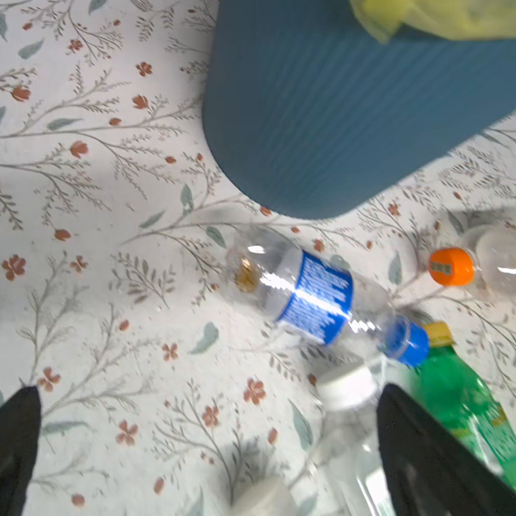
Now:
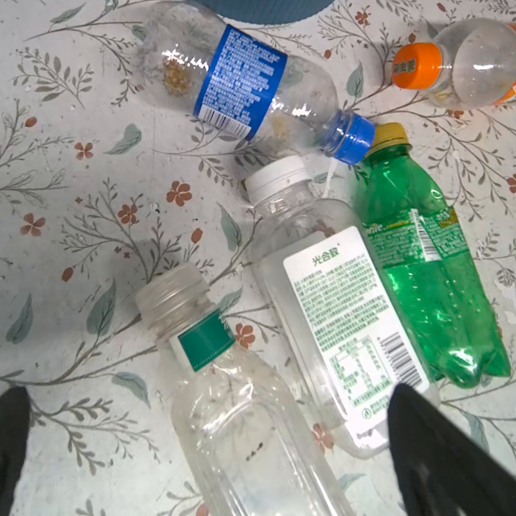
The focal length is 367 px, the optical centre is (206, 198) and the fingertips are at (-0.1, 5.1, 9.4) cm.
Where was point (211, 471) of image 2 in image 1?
out of view
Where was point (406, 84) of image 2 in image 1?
[445, 282]
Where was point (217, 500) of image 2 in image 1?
out of view
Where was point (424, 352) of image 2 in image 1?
out of view
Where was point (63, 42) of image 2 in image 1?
[150, 246]
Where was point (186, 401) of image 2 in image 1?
out of view
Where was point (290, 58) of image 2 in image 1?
[355, 281]
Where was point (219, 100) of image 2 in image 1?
[298, 319]
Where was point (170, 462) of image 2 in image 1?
out of view
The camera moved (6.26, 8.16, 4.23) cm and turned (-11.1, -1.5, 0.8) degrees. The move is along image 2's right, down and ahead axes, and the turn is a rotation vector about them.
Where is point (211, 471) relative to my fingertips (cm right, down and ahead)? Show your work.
Same point in image 1: out of view, so can't triangulate
Depth ≈ 16.6 cm
Right of the camera ≈ 0.2 cm
Down from the camera ≈ 11.6 cm
Offset = (right, down, depth) - fingertips = (0.2, 11.6, 16.6) - (-0.1, 5.1, 9.4) = (0.3, 6.5, 7.2) cm
Between the fingers? no
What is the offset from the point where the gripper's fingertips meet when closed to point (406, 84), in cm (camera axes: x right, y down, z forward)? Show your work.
Same point in image 1: (445, 282)
Lens distortion: small, but non-square pixels can throw off triangulation
Depth ≈ 27.1 cm
Right of the camera ≈ 14.8 cm
Down from the camera ≈ -7.9 cm
Offset = (right, down, depth) - fingertips = (14.8, -7.9, 27.1) - (-0.1, 5.1, 9.4) = (14.9, -13.0, 17.7) cm
Between the fingers? no
